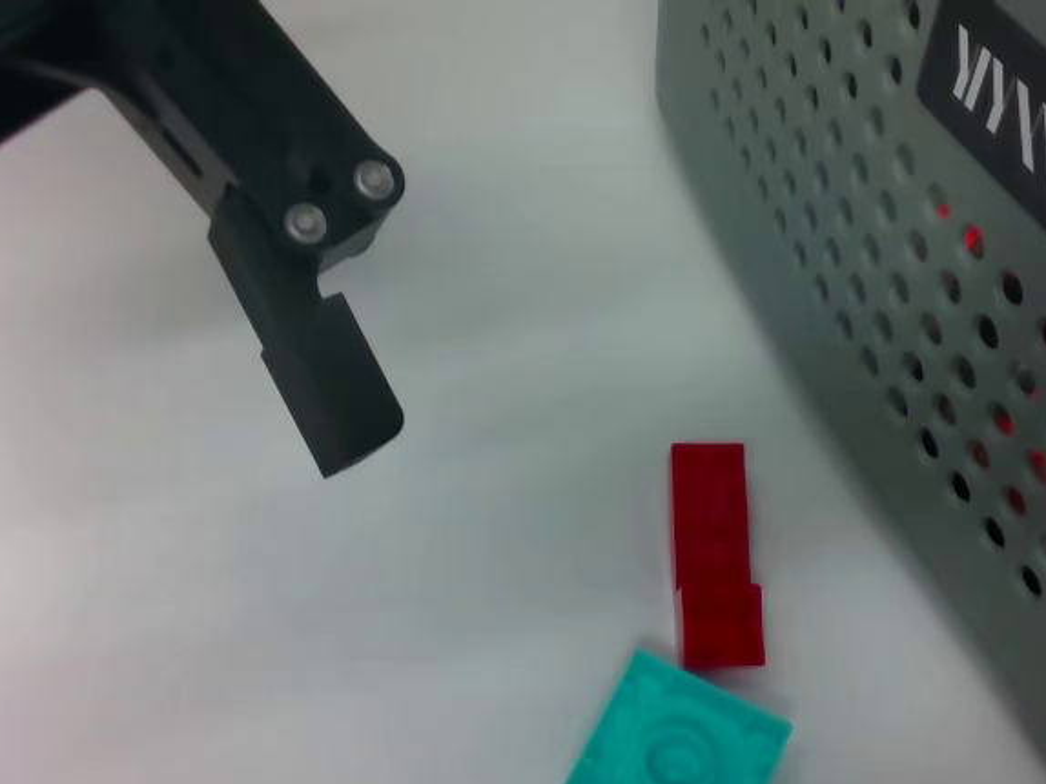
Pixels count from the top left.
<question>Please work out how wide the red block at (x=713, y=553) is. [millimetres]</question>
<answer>15 mm</answer>
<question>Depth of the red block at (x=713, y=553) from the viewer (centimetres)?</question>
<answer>22.1 cm</answer>
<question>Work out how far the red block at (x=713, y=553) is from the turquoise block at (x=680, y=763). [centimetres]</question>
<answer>4.3 cm</answer>
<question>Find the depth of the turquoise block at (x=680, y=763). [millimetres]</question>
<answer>198 mm</answer>
